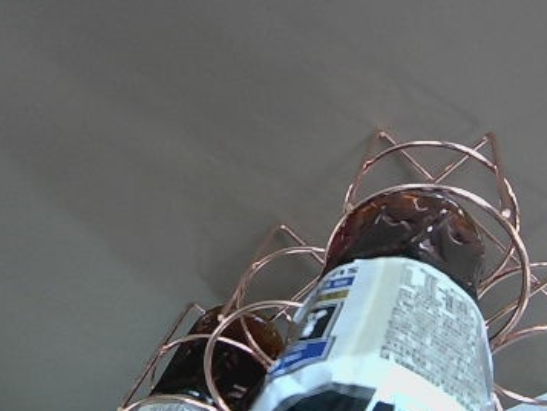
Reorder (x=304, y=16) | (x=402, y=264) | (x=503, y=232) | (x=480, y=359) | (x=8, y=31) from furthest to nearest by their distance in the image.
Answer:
(x=503, y=232), (x=8, y=31), (x=304, y=16), (x=402, y=264), (x=480, y=359)

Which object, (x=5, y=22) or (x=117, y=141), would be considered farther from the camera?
(x=117, y=141)

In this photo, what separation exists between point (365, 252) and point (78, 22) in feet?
0.70

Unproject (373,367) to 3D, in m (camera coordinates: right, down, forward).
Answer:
(0.028, 0.045, 0.201)

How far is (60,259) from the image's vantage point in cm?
47.7

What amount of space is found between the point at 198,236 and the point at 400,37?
0.589ft

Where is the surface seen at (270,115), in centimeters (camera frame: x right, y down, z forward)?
(-0.2, -5.1, 39.7)

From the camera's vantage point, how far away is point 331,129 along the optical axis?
39.7 centimetres

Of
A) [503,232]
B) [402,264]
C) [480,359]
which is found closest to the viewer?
[480,359]

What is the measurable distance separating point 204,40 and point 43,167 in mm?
137

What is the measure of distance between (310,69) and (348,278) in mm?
162

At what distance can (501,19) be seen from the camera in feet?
1.15

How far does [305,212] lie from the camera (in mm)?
431

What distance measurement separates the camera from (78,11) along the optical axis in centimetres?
37.6

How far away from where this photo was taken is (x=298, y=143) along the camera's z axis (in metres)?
0.40

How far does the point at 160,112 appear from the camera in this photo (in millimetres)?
404

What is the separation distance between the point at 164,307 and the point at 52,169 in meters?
0.12

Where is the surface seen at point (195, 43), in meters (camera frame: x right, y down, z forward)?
(-0.042, -0.087, 0.378)

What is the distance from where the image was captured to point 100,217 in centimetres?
45.3

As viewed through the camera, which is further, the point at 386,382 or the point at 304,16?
the point at 304,16

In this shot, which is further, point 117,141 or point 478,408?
point 117,141

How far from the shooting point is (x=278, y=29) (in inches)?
14.47

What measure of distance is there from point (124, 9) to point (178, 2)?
0.03 meters
